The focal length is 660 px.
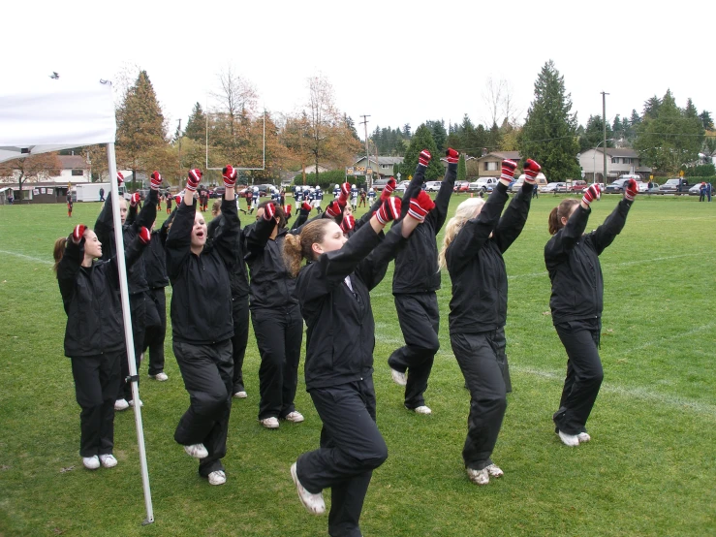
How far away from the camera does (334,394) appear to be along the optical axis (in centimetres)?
394

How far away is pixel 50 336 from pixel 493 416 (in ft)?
24.7

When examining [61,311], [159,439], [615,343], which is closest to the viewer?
[159,439]

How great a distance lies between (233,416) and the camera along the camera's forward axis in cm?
661

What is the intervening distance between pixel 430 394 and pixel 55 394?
13.6 feet

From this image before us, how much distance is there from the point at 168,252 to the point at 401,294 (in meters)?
2.49

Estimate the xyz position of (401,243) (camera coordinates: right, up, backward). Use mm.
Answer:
(251, 142, -3781)

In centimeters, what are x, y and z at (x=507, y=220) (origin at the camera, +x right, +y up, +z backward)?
(117, 38, -515)

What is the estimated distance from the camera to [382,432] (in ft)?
19.7

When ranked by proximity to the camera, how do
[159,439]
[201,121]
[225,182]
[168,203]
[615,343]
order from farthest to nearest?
[201,121], [168,203], [615,343], [159,439], [225,182]

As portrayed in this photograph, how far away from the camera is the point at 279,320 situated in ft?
20.5

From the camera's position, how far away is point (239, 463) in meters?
5.46

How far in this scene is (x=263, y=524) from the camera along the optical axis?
4.45m

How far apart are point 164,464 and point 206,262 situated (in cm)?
176

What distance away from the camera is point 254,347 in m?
9.41

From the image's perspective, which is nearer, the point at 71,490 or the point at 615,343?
the point at 71,490

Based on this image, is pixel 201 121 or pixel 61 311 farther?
pixel 201 121

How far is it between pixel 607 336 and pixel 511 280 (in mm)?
4838

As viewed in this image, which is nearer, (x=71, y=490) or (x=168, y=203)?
(x=71, y=490)

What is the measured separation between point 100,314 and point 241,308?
1550mm

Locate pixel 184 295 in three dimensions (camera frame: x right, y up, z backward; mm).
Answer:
(-1336, -205, -5066)

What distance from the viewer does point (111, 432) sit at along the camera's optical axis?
18.3 ft

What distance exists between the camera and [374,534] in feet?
14.1
